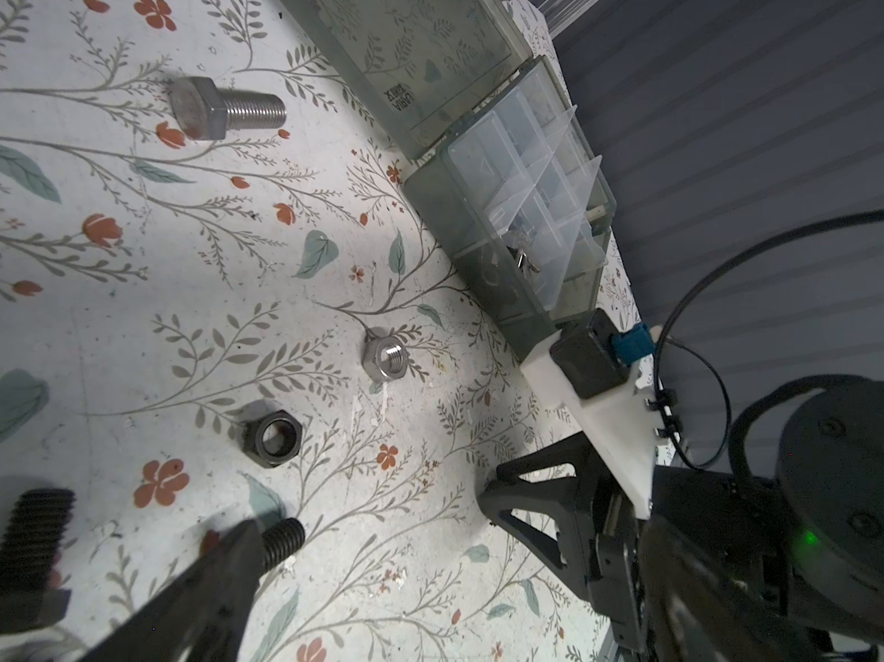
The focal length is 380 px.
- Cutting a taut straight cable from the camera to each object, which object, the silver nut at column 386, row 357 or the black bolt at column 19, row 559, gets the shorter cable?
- the black bolt
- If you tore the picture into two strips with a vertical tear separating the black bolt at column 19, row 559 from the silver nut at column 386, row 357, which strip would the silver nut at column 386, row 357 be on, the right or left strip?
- right
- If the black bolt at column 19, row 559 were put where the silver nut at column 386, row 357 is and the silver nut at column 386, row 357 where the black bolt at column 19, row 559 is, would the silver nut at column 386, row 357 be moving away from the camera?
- no
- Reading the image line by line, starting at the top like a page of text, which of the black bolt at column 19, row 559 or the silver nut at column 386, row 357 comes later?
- the black bolt
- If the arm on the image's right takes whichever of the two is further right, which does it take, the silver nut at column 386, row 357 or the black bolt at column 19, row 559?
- the silver nut
